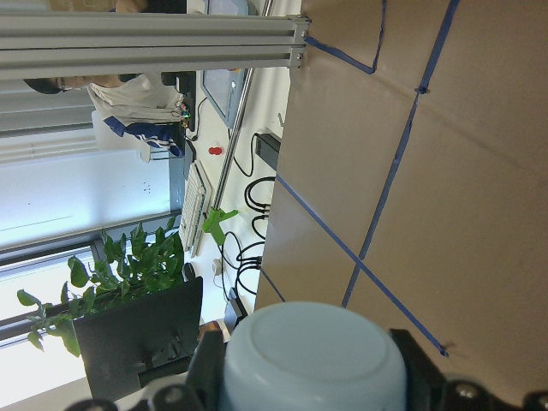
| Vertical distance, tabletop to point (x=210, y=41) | 15 centimeters |
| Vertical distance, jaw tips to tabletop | 28 centimeters |
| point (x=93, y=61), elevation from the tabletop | 28 centimeters |
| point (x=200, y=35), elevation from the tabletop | 16 centimeters |
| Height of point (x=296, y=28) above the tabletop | 3 centimeters |
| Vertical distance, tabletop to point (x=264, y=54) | 7 centimeters |
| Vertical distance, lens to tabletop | 36 centimeters |
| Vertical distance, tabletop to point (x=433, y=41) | 0 centimeters |
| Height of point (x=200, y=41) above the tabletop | 16 centimeters |
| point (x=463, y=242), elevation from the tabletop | 0 centimeters |
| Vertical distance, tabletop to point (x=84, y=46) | 29 centimeters |
